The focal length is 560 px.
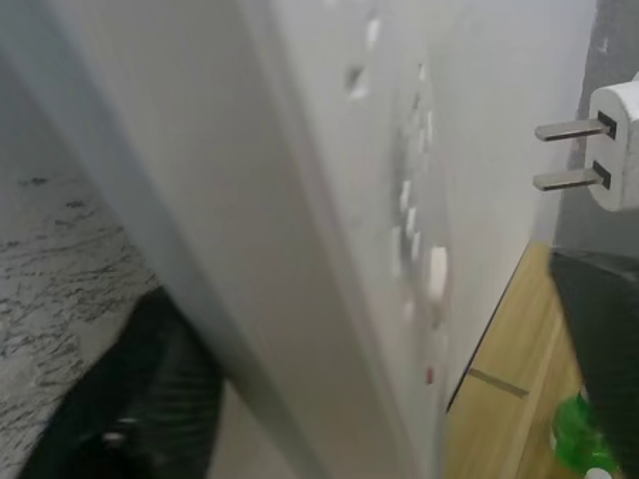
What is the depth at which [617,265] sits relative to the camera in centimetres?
8.4

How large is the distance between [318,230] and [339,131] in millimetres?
13

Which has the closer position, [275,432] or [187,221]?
[187,221]

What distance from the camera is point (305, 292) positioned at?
6.5 cm

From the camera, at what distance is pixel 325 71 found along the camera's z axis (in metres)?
0.068

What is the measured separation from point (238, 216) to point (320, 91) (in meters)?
0.018

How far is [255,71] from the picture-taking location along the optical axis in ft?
0.202

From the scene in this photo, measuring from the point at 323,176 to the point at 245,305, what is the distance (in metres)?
0.018

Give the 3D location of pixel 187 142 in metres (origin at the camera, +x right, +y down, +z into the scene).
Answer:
(-0.015, -0.011, 0.064)

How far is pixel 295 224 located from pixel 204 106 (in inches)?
0.65

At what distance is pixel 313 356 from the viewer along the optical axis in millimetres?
72

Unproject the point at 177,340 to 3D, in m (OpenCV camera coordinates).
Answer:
(-0.018, 0.013, 0.072)

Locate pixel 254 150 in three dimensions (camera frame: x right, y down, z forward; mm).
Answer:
(-7, -10, 63)

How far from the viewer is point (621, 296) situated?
0.253 ft

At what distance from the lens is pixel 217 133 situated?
6.3cm

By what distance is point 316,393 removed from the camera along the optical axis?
0.252 ft

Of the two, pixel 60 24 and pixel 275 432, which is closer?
pixel 60 24

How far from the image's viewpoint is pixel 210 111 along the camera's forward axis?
63 mm
